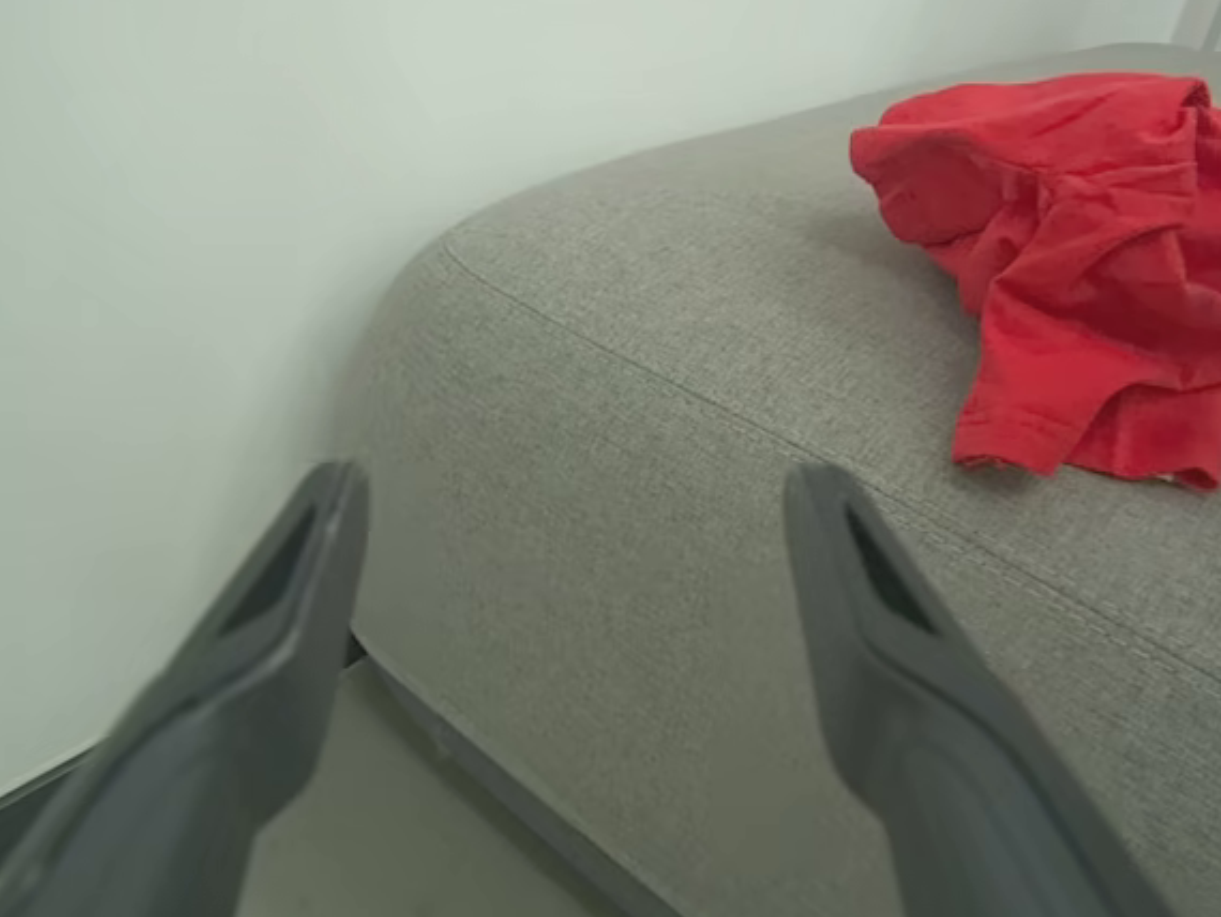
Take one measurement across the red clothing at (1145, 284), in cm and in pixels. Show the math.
True span ~ 14.7 cm
Edge pixels: (1074, 76), (1215, 485)
Span in pixels = sqrt((1215 - 1074)**2 + (485 - 76)**2) = 433 px
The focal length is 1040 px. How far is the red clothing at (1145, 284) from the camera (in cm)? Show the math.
Distance = focal length * true span / span in pixels = 1040 * 14.7 / 433 = 35.3 cm
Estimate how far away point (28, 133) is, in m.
0.379
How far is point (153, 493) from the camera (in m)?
0.502
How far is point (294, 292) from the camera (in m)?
0.509
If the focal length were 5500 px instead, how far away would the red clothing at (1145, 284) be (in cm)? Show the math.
Distance = focal length * true span / span in pixels = 5500 * 14.7 / 433 = 186.7 cm
